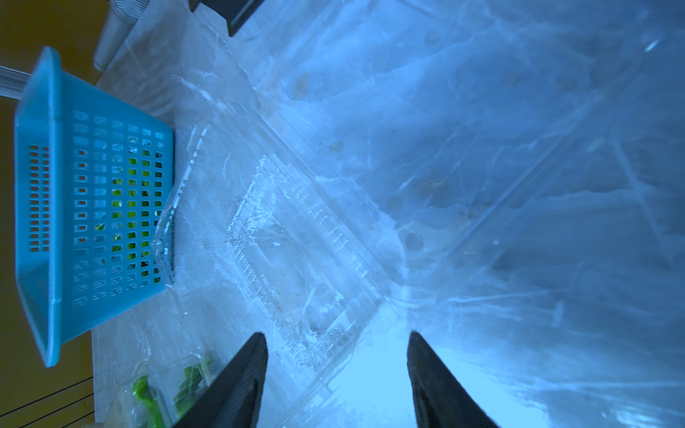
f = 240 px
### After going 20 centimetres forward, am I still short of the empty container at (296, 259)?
no

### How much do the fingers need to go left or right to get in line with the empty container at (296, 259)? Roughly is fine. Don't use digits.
left by three centimetres

